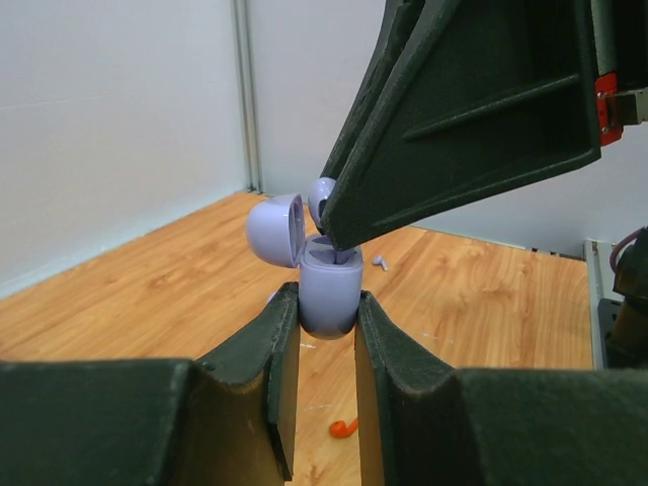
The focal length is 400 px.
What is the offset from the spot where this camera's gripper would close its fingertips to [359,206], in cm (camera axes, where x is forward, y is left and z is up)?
(-3.8, -0.9, 3.0)

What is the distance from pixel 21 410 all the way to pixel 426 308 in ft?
1.69

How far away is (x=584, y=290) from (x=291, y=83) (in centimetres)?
67.7

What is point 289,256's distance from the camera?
121 millimetres

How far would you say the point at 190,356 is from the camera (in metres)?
0.44

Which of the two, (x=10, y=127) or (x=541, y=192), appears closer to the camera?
(x=10, y=127)

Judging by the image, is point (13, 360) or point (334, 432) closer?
point (334, 432)

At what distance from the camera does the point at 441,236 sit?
0.71 m

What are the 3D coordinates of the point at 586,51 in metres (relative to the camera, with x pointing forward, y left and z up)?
(0.099, -0.065, 0.050)

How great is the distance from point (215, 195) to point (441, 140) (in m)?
0.85

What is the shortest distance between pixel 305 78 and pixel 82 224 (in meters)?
0.51

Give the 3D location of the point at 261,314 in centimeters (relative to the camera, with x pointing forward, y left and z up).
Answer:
(11.2, 1.9, -1.9)

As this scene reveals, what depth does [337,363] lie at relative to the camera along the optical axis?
1.407ft

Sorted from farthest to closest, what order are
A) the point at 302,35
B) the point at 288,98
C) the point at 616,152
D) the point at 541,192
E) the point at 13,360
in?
1. the point at 288,98
2. the point at 302,35
3. the point at 541,192
4. the point at 616,152
5. the point at 13,360

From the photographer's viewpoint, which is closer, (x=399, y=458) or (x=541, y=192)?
(x=399, y=458)

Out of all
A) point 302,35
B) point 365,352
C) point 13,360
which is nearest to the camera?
point 365,352

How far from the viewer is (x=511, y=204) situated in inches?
29.10

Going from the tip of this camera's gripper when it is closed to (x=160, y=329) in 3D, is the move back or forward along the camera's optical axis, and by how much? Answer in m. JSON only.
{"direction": "forward", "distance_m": 0.331}

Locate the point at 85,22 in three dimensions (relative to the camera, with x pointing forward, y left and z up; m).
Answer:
(0.578, 0.362, 0.331)

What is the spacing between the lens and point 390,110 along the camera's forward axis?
0.342 ft

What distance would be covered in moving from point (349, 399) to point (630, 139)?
1.966 feet

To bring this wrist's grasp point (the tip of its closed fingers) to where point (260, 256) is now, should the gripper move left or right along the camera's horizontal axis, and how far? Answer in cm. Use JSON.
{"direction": "left", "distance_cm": 2.2}

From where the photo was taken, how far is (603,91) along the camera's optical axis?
0.11 m

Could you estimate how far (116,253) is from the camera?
25.77 inches

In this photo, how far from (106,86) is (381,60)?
65.2 cm

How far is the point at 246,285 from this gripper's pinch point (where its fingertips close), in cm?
43.7

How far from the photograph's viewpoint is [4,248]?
550mm
